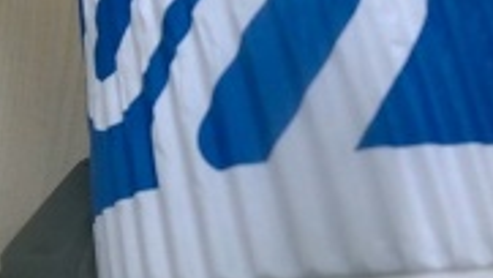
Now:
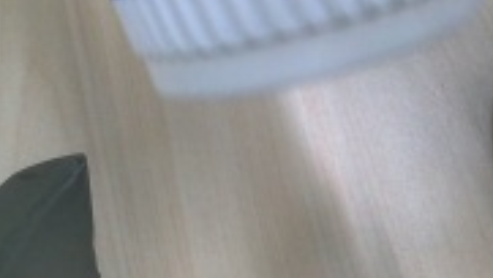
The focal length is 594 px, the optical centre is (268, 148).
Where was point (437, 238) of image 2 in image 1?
out of view
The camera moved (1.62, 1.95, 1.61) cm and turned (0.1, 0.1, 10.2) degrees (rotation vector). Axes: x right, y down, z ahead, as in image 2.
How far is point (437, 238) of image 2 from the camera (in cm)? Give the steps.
Same point in image 1: out of view, so can't triangulate
Estimated depth ≈ 15.7 cm
